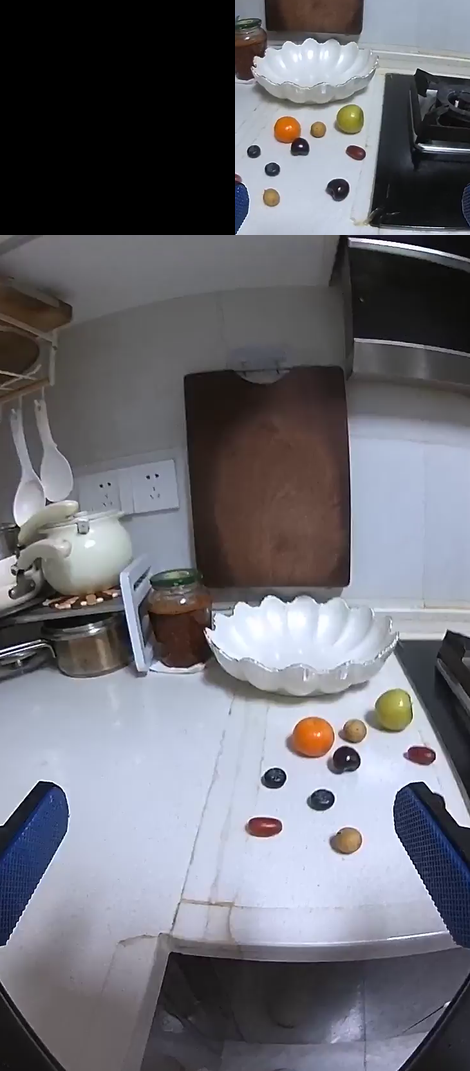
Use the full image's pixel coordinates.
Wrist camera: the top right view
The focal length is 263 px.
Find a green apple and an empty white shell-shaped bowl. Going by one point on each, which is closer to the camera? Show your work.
Green apple: pixel (350, 118), depth: about 43.2 cm
Empty white shell-shaped bowl: pixel (316, 71), depth: about 66.4 cm
Comparison: 43.2 < 66.4
Closer to the camera: green apple
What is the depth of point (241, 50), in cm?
58.3
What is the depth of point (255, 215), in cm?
29.7
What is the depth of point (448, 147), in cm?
39.8
